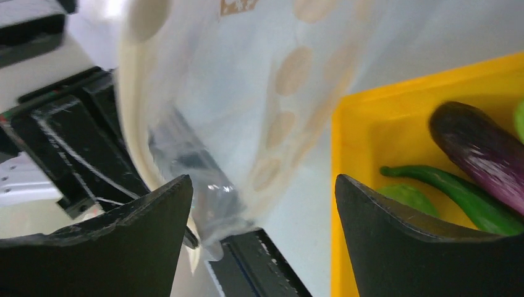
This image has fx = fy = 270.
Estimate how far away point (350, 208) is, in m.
0.124
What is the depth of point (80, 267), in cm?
5.9
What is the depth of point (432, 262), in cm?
6.4
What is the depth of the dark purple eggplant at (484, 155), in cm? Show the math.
Actual size ~ 4.1 cm
Opposite edges: (469, 175), (504, 131)
Apparent size = sqrt((504 - 469)**2 + (175 - 131)**2) = 56 px
Distance from the camera = focal length * actual size / apparent size = 270 * 4.1 / 56 = 19.8 cm
